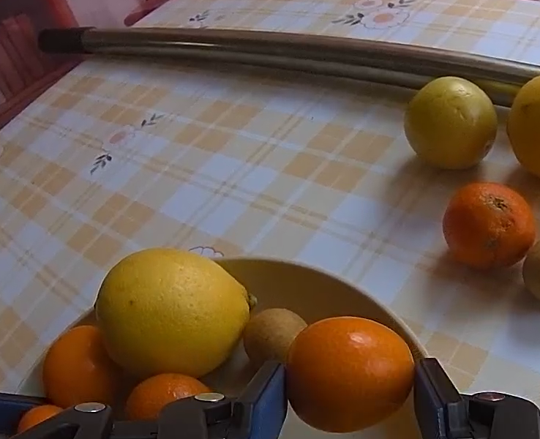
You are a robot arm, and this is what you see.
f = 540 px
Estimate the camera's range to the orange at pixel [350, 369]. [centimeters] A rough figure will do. 12 cm
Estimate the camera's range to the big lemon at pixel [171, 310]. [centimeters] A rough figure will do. 20 cm
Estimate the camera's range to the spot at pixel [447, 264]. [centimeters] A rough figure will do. 23 cm
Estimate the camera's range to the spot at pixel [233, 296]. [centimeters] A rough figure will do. 21 cm
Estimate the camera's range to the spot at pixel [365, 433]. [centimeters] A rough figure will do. 18 cm
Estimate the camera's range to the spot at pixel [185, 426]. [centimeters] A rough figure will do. 9 cm
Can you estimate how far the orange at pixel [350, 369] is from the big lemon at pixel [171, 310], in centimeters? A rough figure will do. 9 cm
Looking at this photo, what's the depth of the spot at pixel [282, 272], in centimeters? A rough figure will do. 22 cm
